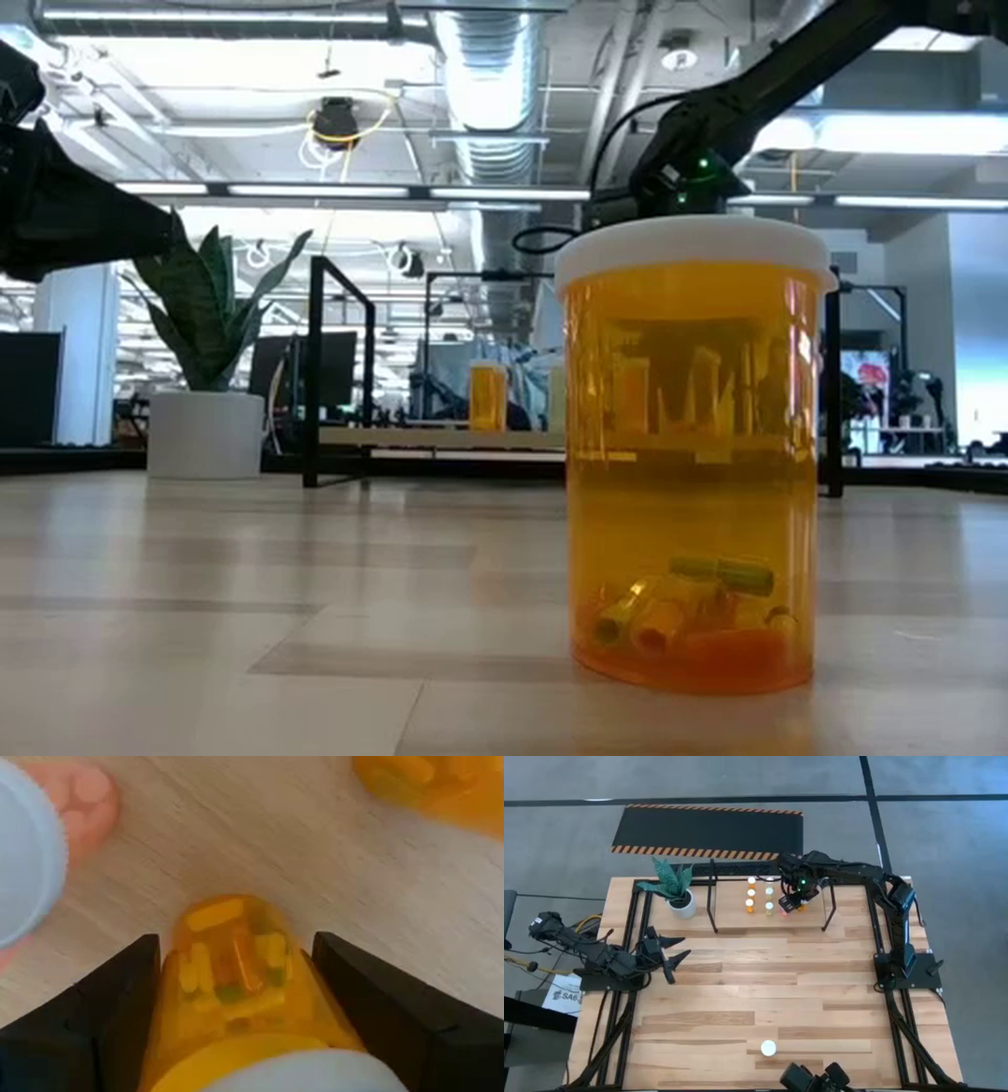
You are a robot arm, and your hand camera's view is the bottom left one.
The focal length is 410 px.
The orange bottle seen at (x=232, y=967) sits 0.026 meters from the gripper's fingertips.
